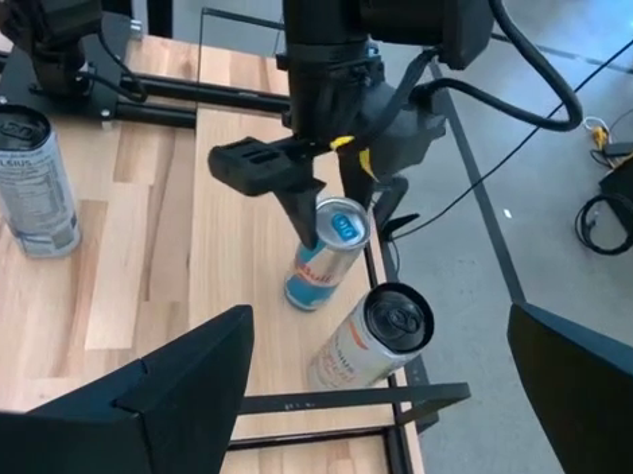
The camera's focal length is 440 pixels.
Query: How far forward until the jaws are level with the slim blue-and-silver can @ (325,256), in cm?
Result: 25
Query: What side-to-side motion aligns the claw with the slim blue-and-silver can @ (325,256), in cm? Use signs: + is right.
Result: -3
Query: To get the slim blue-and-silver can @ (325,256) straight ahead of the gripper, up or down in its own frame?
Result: down
